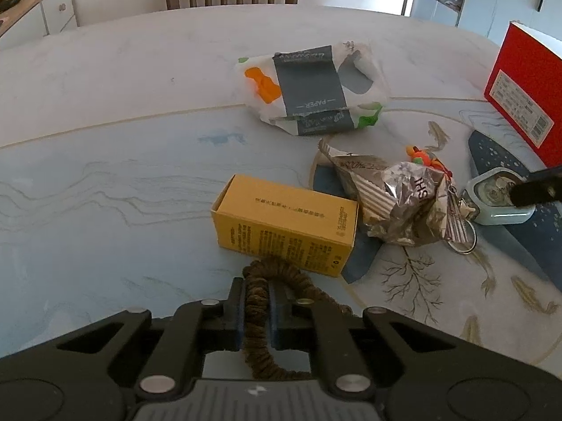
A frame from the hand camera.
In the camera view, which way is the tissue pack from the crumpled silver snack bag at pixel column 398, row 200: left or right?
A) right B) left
B
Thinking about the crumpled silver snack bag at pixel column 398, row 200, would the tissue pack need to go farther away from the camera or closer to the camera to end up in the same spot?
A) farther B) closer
B
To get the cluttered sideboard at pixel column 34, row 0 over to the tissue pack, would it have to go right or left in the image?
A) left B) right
B
